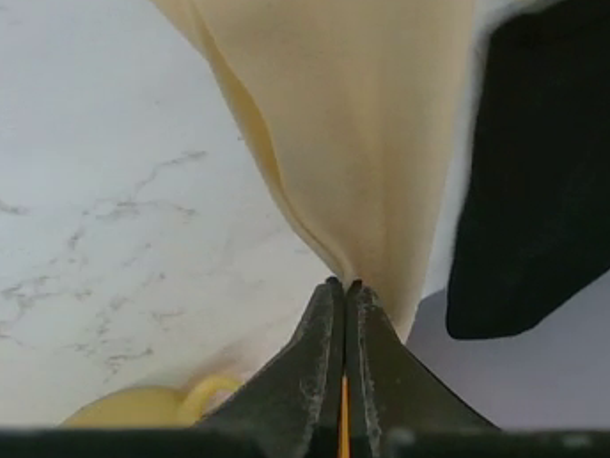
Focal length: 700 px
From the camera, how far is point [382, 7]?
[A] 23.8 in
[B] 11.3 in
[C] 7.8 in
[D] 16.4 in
C
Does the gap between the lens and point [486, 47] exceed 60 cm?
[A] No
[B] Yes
A
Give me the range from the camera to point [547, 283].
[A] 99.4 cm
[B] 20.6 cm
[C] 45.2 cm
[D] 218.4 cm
C
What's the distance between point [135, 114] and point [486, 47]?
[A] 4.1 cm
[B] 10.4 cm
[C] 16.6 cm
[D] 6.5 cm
C
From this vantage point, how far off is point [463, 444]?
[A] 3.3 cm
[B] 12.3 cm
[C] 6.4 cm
A
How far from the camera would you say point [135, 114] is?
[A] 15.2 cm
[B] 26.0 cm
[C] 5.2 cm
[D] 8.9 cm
B
